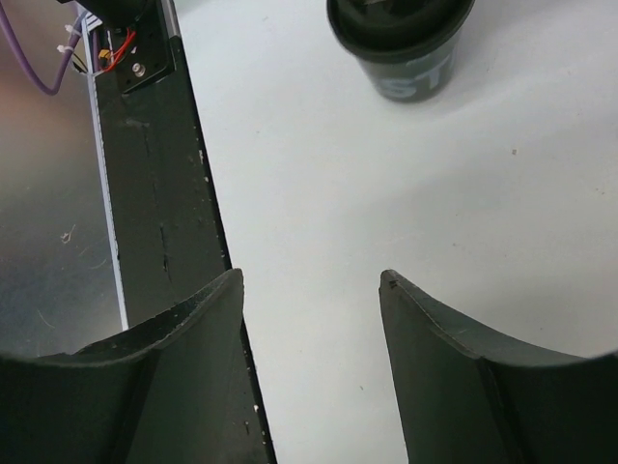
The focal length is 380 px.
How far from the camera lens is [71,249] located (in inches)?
16.08

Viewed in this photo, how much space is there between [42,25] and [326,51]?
41.4 centimetres

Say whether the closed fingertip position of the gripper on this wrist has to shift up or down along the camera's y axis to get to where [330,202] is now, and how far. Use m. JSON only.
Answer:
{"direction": "up", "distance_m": 0.044}

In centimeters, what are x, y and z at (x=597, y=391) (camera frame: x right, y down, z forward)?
(3.1, 1.7, 4.0)

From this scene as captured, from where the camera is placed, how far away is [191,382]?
0.088 metres

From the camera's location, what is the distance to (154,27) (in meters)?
0.408

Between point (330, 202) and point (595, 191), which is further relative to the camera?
point (330, 202)

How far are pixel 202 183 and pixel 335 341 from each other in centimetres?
19.4

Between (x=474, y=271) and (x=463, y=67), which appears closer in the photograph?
(x=474, y=271)

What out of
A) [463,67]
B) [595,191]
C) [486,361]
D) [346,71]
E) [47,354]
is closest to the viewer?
[486,361]

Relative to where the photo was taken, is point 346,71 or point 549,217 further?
point 346,71

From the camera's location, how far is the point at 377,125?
1.029ft

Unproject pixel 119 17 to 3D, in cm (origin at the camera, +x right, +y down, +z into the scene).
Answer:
(-21.0, -23.4, 40.3)

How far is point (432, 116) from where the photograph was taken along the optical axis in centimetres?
29.9

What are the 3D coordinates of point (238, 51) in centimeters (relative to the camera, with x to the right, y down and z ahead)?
(-7.5, -18.3, 37.6)

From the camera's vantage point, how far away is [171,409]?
3.00 inches

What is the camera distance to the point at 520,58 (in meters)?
0.282

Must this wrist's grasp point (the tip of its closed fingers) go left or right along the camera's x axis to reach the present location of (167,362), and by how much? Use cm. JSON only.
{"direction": "left", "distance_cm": 2.8}

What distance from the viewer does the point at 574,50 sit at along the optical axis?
270mm

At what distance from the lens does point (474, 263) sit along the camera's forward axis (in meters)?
0.272

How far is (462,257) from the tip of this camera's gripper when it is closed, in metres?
0.167

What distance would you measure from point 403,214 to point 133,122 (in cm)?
30.6

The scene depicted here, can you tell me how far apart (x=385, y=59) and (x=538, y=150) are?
0.134 metres

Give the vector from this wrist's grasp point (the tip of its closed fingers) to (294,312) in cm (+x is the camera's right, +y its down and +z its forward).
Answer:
(-1.5, 4.8, 16.4)

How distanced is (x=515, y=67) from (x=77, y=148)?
45.1cm

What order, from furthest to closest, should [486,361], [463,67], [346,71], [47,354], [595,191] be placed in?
[47,354], [346,71], [463,67], [595,191], [486,361]

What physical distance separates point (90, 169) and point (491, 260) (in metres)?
0.416
